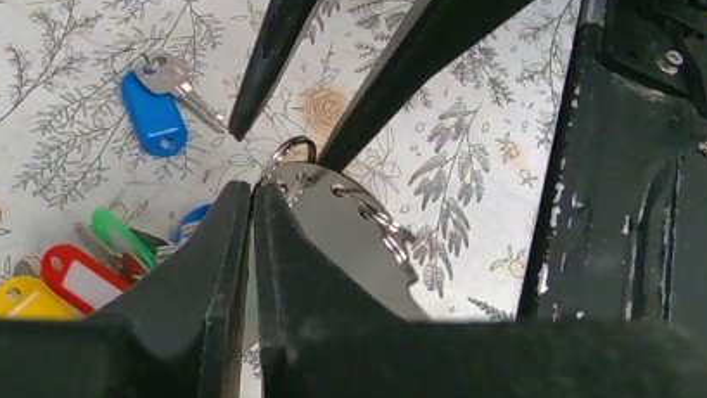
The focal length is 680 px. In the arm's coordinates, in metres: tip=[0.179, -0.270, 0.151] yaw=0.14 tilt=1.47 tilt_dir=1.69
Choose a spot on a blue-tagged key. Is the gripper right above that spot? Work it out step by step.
Blue-tagged key: pixel (154, 116)
Going straight down, the gripper lands at: (188, 351)
Offset right in the picture ≈ -0.022 m
Offset up in the picture ≈ 0.103 m
Picture right, in the arm's axes = (cos(yaw), sin(yaw)) = (cos(0.14), sin(0.14)) = (0.990, 0.140)
Picture up, in the arm's axes = (-sin(yaw), cos(yaw)) = (-0.140, 0.990)
Move = offset right * picture right + offset up * picture up = -0.022 * (0.990, 0.140) + 0.103 * (-0.140, 0.990) = (-0.036, 0.099) m
Goal = tip + move = (0.179, -0.270) + (-0.036, 0.099) = (0.143, -0.171) m
Length of the move = sqrt((-0.036)^2 + 0.099^2) = 0.105 m
Lined up (within 0.02 m)? 0.105 >= 0.02, so no
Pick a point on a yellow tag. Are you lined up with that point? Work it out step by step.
Yellow tag: pixel (25, 298)
Going straight down, the gripper lands at: (188, 351)
Offset right in the picture ≈ -0.064 m
Offset up in the picture ≈ 0.015 m
Picture right, in the arm's axes = (cos(yaw), sin(yaw)) = (cos(0.14), sin(0.14)) = (0.990, 0.140)
Picture up, in the arm's axes = (-sin(yaw), cos(yaw)) = (-0.140, 0.990)
Move = offset right * picture right + offset up * picture up = -0.064 * (0.990, 0.140) + 0.015 * (-0.140, 0.990) = (-0.065, 0.006) m
Goal = tip + move = (0.179, -0.270) + (-0.065, 0.006) = (0.114, -0.264) m
Length of the move = sqrt((-0.065)^2 + 0.006^2) = 0.065 m
Lined up (within 0.02 m)? 0.065 >= 0.02, so no
